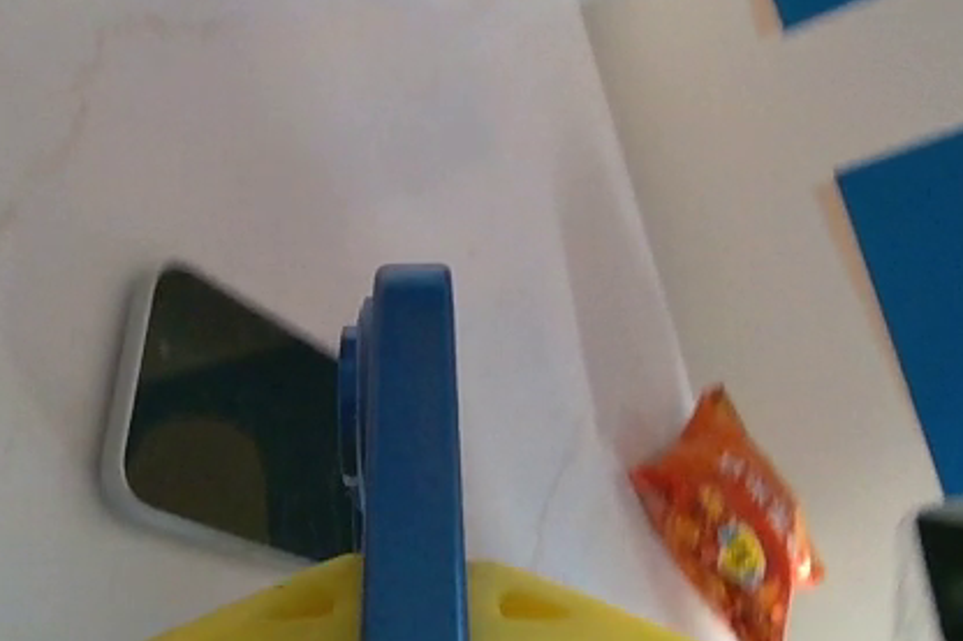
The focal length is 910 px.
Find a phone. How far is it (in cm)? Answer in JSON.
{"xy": [221, 457], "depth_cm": 24.6}
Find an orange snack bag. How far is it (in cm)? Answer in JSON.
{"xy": [718, 503], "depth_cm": 47.8}
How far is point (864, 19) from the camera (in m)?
0.633
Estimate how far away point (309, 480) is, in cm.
27.3
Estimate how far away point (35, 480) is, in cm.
20.9
